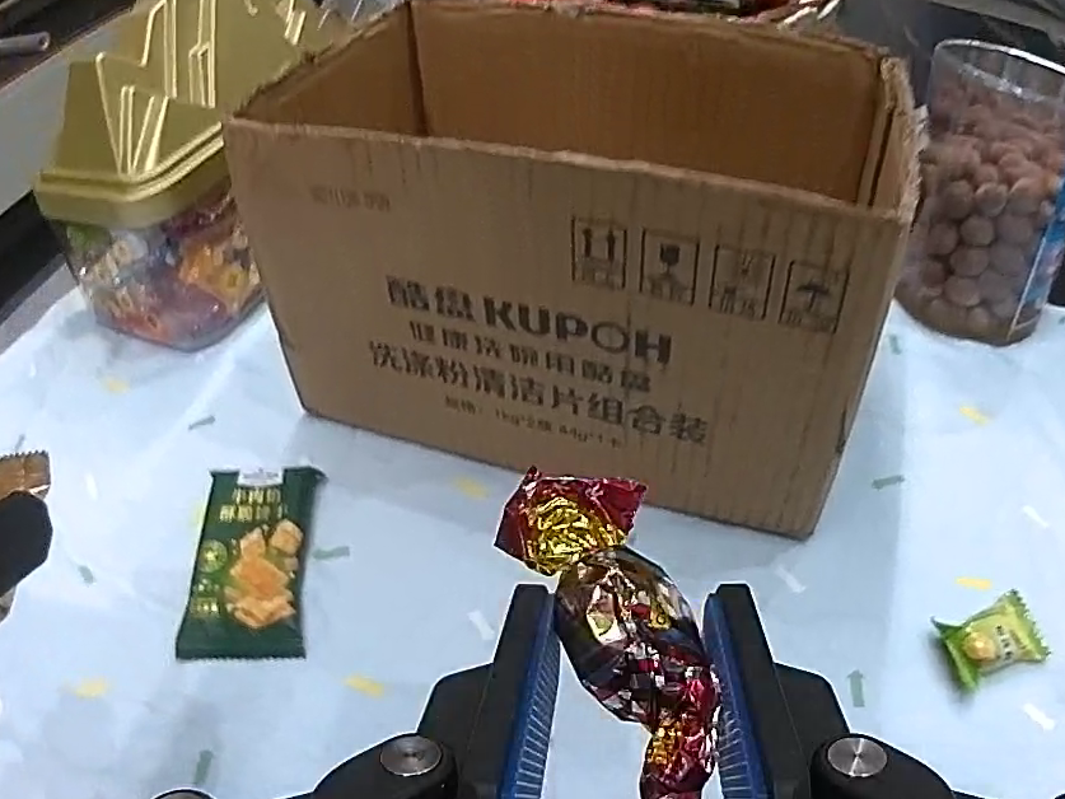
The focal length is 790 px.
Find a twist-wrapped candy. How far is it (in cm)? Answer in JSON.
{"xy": [629, 631], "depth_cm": 10.6}
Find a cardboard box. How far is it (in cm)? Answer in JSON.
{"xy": [571, 241], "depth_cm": 22.8}
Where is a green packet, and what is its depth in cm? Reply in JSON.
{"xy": [261, 517], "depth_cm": 28.7}
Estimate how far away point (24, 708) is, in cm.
22.4
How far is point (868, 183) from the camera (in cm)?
31.5
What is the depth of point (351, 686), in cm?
25.1
